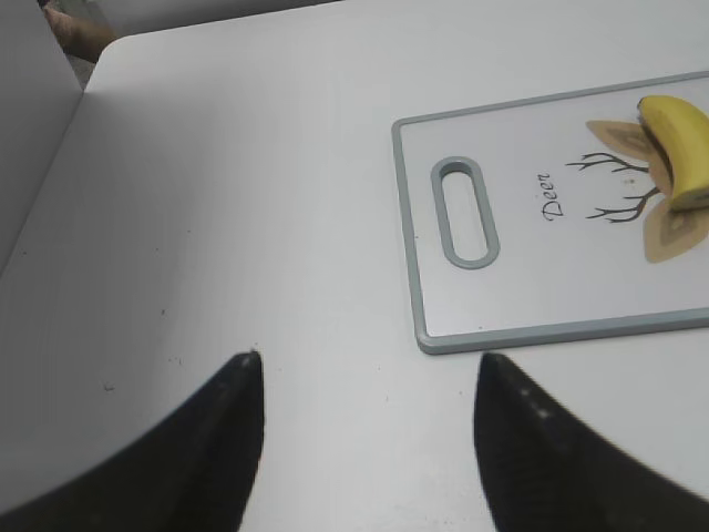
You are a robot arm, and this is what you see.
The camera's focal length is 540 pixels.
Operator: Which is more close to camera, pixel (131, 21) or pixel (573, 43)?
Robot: Pixel (573, 43)
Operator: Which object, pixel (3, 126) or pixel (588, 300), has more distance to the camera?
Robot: Pixel (3, 126)
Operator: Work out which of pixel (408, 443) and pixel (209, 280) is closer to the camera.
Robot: Pixel (408, 443)
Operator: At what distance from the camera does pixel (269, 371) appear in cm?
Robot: Approximately 36.0cm
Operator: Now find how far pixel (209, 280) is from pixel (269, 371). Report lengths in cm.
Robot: Approximately 9.4cm
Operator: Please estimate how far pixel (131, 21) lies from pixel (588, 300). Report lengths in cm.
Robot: Approximately 59.5cm
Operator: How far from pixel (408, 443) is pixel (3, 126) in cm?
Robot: Approximately 41.7cm
